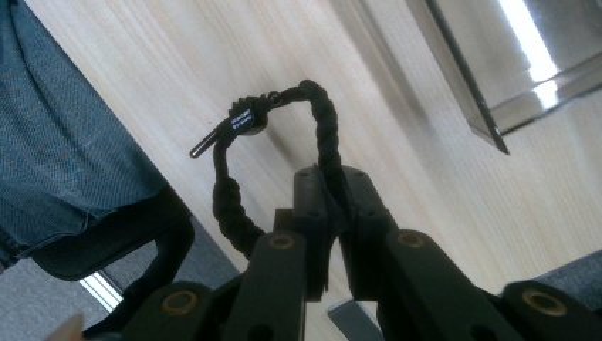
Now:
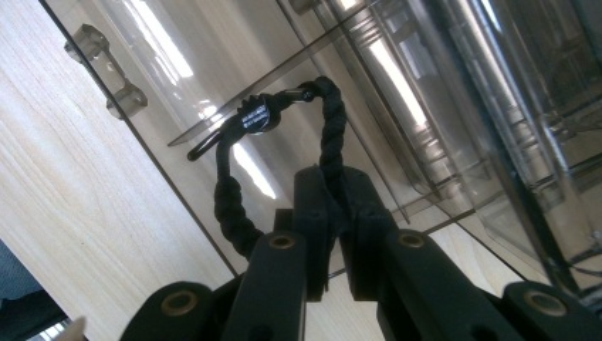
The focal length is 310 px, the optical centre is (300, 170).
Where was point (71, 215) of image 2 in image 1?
[198, 88]
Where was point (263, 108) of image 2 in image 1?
moved
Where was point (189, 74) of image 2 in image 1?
out of view
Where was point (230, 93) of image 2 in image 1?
out of view
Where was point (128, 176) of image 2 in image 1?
[267, 37]
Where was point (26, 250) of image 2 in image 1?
[146, 132]
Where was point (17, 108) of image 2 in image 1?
out of view
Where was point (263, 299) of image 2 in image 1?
on the gripper
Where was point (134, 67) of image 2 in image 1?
out of view
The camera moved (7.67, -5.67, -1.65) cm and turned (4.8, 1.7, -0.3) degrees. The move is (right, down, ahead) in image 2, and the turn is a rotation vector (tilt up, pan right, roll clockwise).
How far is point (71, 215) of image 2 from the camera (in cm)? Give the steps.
In image 1: (198, 88)
Lens distortion: small
Corrected for the turn = (198, 88) rotated by (-4.8, -1.7, 0.3) degrees = (190, 114)
Disparity in x = 190 - 71 = 119 px
Pixels from centre = 190 - 300 = -110 px
Depth = (focal length · move right - pixels from centre · move ahead) / disparity = (310 · 7.67 - (-110) · (-1.65)) / 119 = (2377.7 - 181.5) / 119 = 2196.2 / 119 = 18.5 cm
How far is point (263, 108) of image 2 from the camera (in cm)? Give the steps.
In image 1: it moved, so can't triangulate
Estimated depth ≈ 11.5 cm
